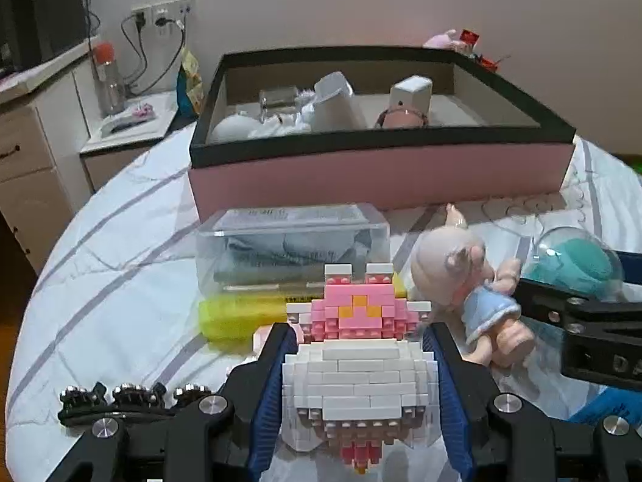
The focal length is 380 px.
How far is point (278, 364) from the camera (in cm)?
9.3
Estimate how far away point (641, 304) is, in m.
0.119
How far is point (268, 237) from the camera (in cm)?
17.6
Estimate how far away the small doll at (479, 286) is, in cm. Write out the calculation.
Actual size: about 4.1 cm
Edge pixels: (447, 308), (518, 260)
Size in the image = sqrt((518 - 447)^2 + (308 - 260)^2) = 86 px
Distance = focal length * actual size / size in the image = 380 * 4.1 / 86 = 18.1 cm
